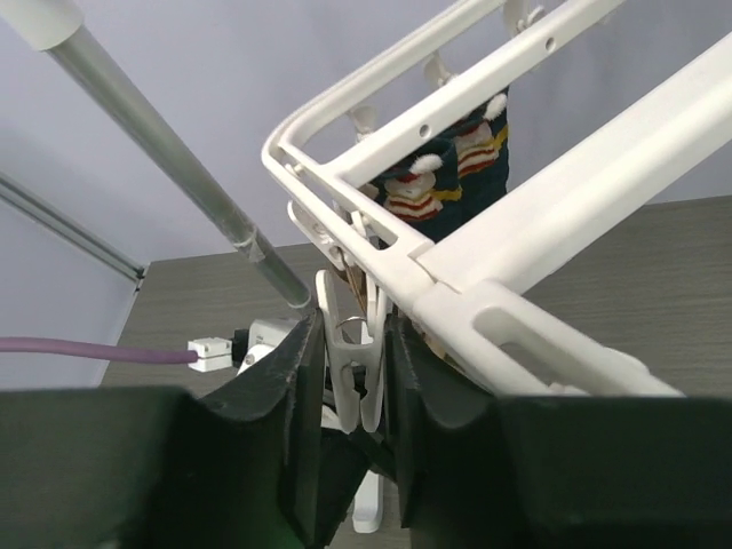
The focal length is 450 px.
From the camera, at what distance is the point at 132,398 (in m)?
0.035

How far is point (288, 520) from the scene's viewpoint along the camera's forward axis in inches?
3.16

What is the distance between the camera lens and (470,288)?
0.401 ft

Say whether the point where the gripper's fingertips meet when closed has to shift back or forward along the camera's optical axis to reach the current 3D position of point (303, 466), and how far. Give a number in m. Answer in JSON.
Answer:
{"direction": "back", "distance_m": 0.057}

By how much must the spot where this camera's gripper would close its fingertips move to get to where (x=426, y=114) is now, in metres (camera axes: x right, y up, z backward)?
(0.031, 0.096, -0.069)

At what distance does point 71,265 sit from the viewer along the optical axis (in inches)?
33.19

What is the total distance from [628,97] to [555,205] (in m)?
0.430

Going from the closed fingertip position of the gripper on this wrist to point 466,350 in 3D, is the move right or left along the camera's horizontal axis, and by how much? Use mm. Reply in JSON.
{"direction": "right", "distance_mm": 27}

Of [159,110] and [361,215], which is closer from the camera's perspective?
[361,215]

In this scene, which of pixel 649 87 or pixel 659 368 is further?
pixel 659 368

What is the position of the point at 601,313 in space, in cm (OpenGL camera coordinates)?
(28.9, -5.0, -55.1)

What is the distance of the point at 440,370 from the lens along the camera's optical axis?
98mm

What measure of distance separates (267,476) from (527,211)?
104mm

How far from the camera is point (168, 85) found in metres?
0.527

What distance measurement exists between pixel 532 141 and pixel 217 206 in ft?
1.302

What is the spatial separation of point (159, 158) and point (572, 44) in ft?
1.271

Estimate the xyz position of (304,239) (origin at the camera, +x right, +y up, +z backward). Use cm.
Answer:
(-11.0, 6.0, -78.6)

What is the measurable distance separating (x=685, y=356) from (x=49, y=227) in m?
0.995

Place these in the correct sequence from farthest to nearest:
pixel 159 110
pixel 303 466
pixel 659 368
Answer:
pixel 159 110 > pixel 659 368 > pixel 303 466

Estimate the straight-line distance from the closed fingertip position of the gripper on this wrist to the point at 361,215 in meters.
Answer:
0.044

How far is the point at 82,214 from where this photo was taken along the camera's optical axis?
2.634ft

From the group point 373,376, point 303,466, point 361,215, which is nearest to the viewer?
point 303,466

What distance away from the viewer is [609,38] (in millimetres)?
411

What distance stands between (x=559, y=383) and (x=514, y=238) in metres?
0.042

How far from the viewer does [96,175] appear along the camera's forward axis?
69.9cm

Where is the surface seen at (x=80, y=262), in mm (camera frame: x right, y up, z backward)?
(-556, 22, -860)
